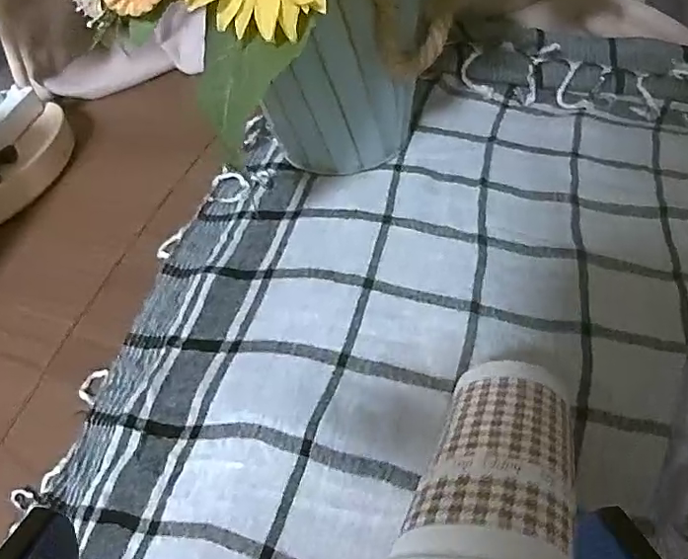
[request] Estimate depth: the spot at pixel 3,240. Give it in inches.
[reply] 17.3 in.
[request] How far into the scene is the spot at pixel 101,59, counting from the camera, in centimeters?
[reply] 59.1 cm.
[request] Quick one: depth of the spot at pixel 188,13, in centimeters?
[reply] 54.9 cm.
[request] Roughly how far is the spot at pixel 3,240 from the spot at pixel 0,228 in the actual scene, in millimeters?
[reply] 20 mm.
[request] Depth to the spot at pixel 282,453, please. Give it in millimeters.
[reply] 274 mm.
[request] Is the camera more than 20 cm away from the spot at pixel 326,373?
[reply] Yes.
